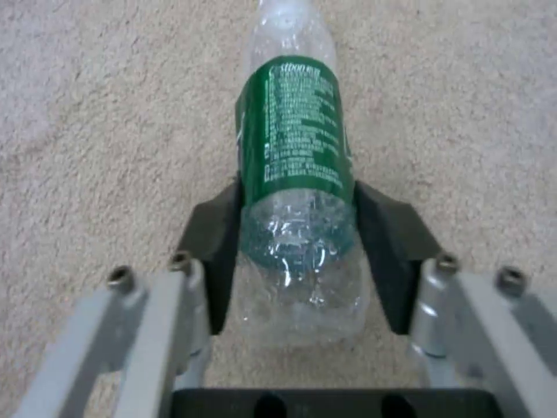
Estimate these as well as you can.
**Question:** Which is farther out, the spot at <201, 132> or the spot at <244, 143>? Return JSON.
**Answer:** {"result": "spot at <201, 132>"}

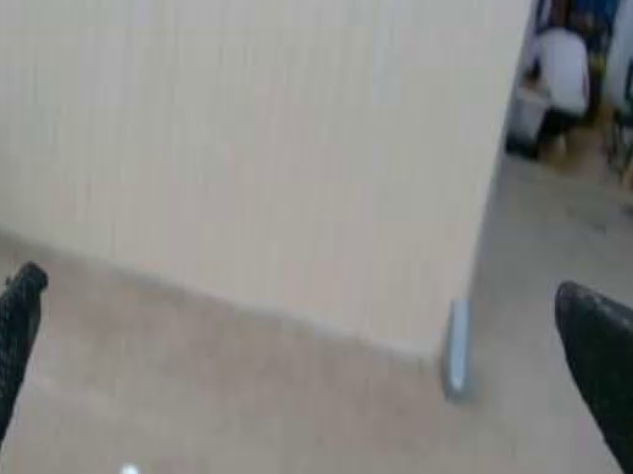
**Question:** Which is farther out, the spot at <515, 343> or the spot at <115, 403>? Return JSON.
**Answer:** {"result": "spot at <515, 343>"}

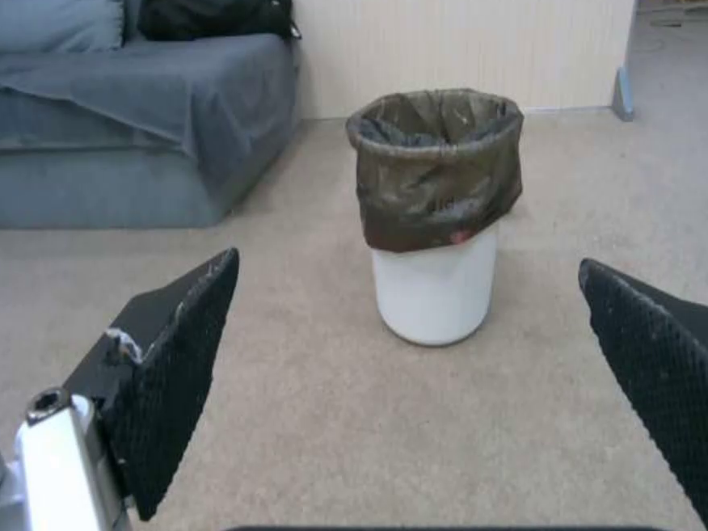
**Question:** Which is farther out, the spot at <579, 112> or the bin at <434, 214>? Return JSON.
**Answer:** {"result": "spot at <579, 112>"}

